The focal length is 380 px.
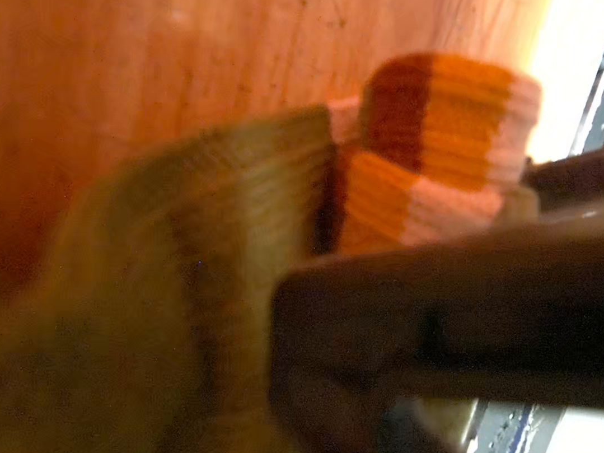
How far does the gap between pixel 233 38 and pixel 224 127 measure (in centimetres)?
1.2

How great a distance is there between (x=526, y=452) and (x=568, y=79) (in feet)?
0.604

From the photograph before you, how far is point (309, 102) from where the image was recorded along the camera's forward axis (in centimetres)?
6.5

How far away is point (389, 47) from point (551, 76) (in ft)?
0.203

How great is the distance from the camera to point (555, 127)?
0.342 ft

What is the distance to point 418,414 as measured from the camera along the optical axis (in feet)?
0.113

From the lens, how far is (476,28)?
7.6 centimetres

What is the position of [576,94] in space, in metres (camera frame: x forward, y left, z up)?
(0.104, -0.088, 0.040)

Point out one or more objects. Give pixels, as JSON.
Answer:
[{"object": "olive sock", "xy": [218, 212]}]

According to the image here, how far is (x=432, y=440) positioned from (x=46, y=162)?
5.3cm

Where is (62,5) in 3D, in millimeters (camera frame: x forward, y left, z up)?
(48, 26, 23)

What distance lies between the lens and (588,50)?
0.328ft

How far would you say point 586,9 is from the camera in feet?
0.304

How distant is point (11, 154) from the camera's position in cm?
5.1

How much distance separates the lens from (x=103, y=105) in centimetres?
5.3
